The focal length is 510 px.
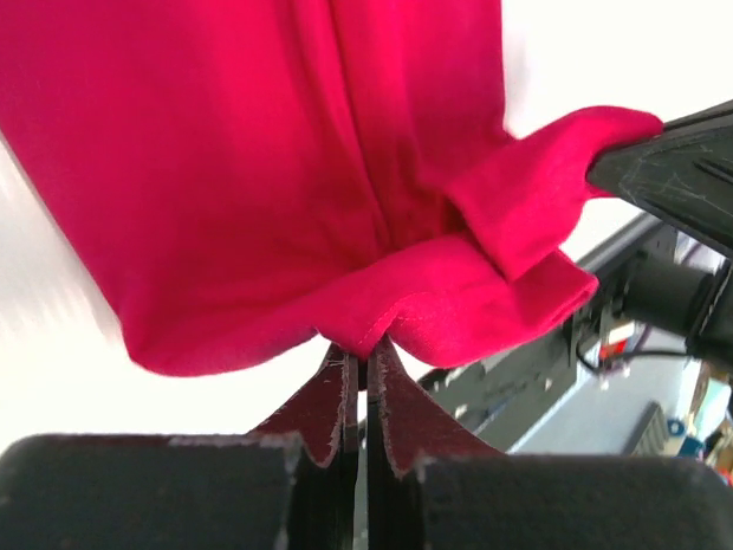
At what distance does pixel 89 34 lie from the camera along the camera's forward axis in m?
0.14

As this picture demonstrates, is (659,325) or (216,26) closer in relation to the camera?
(216,26)

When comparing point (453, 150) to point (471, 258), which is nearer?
point (471, 258)

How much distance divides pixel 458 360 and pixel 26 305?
0.13 m

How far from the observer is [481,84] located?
251 millimetres

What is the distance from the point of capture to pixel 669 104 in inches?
16.62

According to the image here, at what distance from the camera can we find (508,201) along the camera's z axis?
6.83 inches

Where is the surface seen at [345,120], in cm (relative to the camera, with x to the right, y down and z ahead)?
(-0.8, -6.1, 20.3)

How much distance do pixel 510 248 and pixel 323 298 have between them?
0.07 meters

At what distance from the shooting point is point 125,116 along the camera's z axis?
0.514 ft

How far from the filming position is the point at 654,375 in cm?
62.6

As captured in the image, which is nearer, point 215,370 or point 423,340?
point 423,340

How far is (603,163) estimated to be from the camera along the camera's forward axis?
195 mm

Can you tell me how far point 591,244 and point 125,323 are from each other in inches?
13.84

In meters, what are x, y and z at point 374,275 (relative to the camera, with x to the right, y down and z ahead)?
(0.002, 0.000, 0.147)

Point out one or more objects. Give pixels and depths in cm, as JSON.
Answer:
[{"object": "red cloth", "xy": [247, 147], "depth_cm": 18.5}]

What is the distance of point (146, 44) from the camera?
155 millimetres

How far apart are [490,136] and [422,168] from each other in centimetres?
5.4
